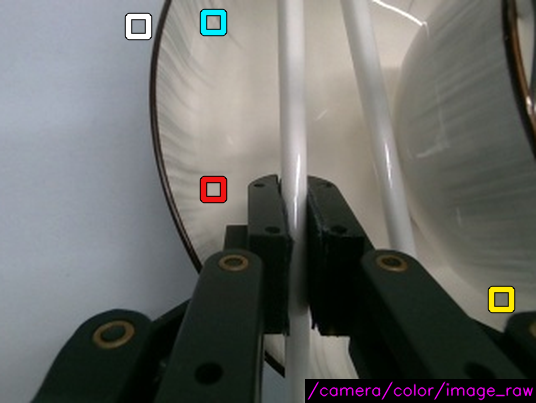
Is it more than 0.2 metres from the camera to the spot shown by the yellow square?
No
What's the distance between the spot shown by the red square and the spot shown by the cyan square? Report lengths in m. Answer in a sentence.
The distance from the spot shown by the red square to the spot shown by the cyan square is 0.051 metres.
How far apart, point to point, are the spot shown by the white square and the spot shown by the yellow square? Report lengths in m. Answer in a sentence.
The distance of the spot shown by the white square from the spot shown by the yellow square is about 0.137 metres.
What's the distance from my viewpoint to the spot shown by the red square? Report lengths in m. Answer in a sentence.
From the viewpoint of this photo, the spot shown by the red square is 0.107 metres away.
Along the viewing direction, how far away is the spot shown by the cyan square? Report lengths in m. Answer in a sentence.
Measured from the camera, the spot shown by the cyan square is 0.111 metres away.
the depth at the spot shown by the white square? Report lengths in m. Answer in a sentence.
The spot shown by the white square has a depth from the camera of 0.123 metres.
